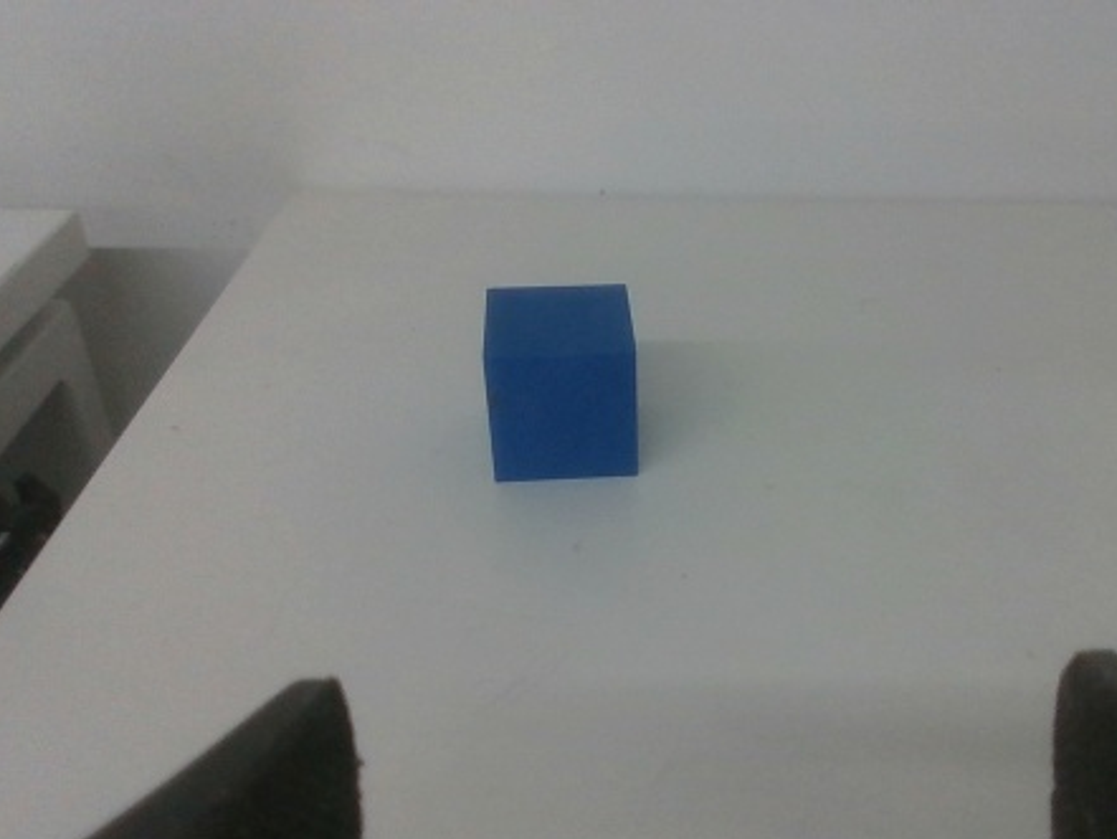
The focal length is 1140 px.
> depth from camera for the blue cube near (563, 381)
37.9 centimeters
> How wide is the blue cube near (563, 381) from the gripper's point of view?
5.0 centimeters
